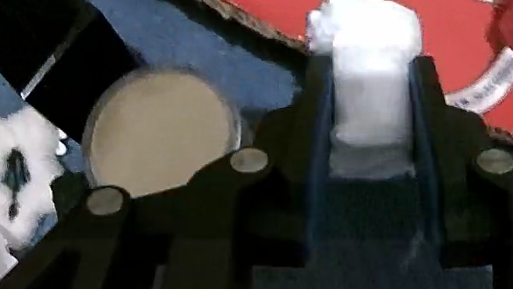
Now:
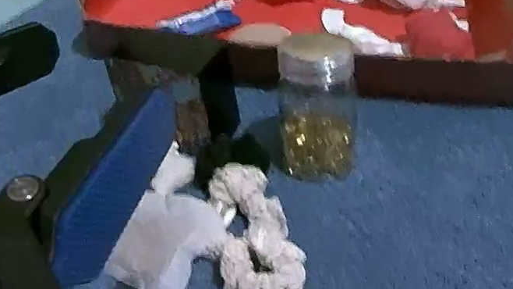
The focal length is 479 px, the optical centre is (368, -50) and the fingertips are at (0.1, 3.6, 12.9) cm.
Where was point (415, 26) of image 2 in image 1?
out of view
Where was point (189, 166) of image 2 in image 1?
[48, 193]
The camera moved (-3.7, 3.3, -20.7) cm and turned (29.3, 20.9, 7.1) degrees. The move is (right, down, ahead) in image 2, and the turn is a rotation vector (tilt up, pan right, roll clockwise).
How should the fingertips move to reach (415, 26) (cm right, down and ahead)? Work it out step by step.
Same point in image 1: out of view, so can't triangulate
Depth ≈ 37.8 cm
Right of the camera = (x − centre x) × depth ÷ focal length = (415 − 368) × 37.8 ÷ 479 = 3.7 cm
Down from the camera = (y − centre y) × depth ÷ focal length = (26 − (-50)) × 37.8 ÷ 479 = 6.0 cm
Offset = (right, down, depth) − fingertips = (3.7, 6.0, 37.8) − (0.1, 3.6, 12.9) = (3.6, 2.4, 24.9) cm
Would the fingertips close on that exact spot? no
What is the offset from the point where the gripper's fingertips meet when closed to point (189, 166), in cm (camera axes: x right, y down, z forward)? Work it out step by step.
Same point in image 1: (48, 193)
Lens distortion: too large to triangulate
Depth ≈ 23.5 cm
Right of the camera ≈ -10.0 cm
Down from the camera ≈ 12.1 cm
Offset = (right, down, depth) − fingertips = (-10.0, 12.1, 23.5) − (0.1, 3.6, 12.9) = (-10.1, 8.5, 10.6) cm
Would the fingertips close on that exact spot? no
